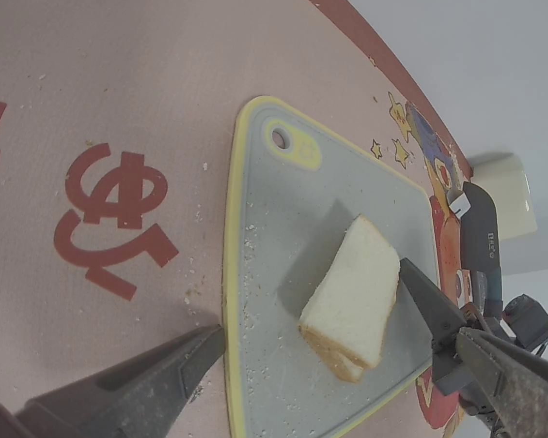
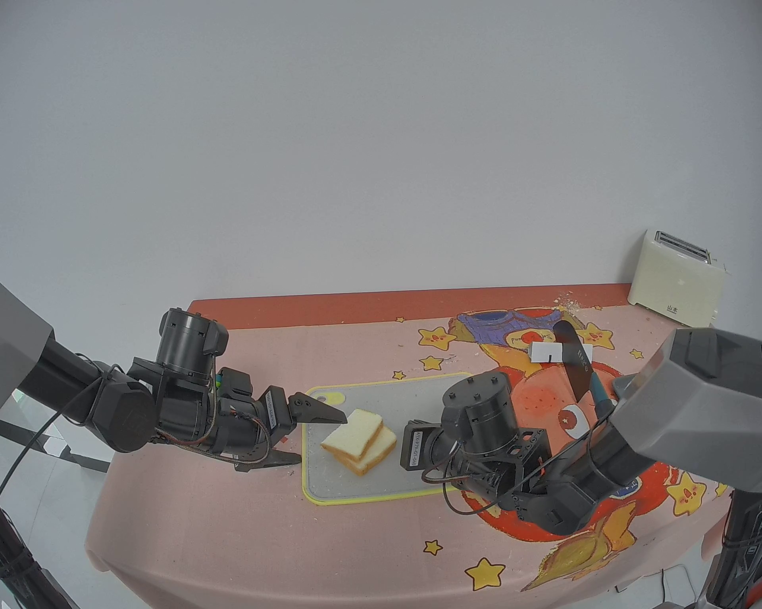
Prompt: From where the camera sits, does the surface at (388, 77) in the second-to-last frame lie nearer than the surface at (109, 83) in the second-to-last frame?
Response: no

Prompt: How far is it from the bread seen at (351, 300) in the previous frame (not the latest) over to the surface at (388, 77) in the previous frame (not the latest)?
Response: about 311mm

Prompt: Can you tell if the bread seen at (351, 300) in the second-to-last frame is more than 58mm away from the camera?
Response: yes

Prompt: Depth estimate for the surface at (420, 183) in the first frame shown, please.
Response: about 274mm

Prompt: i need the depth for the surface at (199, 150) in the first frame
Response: about 112mm

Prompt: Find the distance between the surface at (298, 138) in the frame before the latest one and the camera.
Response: about 150mm

